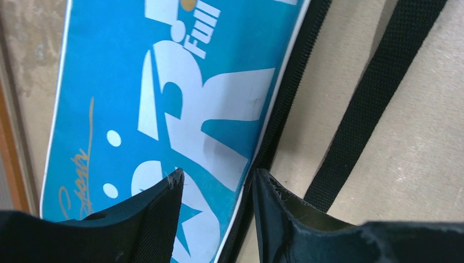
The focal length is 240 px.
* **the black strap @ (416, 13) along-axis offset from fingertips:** 4.2 cm
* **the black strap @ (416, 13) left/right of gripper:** Right
